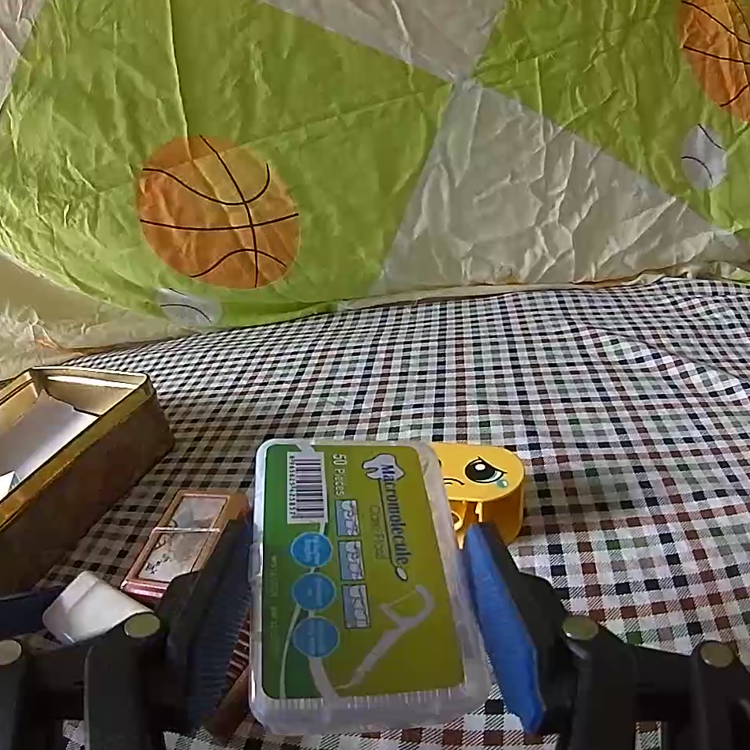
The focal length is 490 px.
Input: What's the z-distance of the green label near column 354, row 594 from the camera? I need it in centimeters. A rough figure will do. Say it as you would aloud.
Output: ten centimetres
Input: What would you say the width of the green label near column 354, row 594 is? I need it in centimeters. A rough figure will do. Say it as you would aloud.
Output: four centimetres
